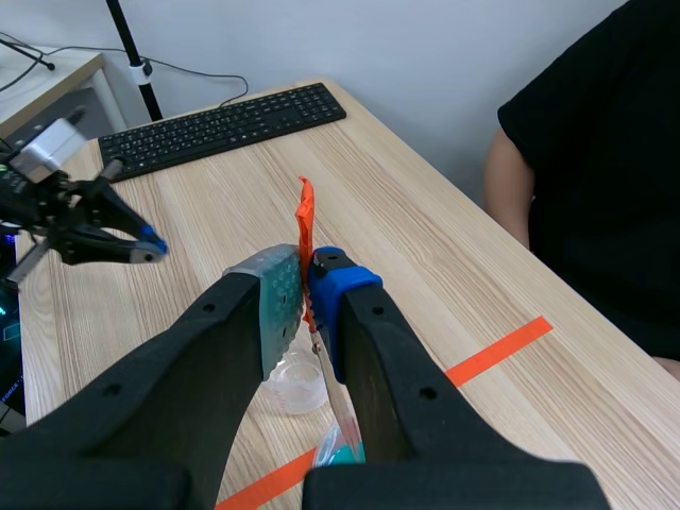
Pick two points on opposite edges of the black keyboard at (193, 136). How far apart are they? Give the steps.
True size ≈ 41.7 cm
Edges: (102, 161), (335, 99)
Apparent size = √((335 − 102)² + (161 − 99)²) = 241 px
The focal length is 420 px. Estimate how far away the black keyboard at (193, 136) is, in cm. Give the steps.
Distance from the camera = focal length × true size / apparent size = 420 × 41.7 / 241 = 72.7 cm
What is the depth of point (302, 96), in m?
0.791
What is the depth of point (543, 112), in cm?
63.3
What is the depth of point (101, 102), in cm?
100.0
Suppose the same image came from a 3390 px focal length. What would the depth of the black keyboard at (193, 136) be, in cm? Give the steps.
Distance from the camera = focal length × true size / apparent size = 3390 × 41.7 / 241 = 586.6 cm
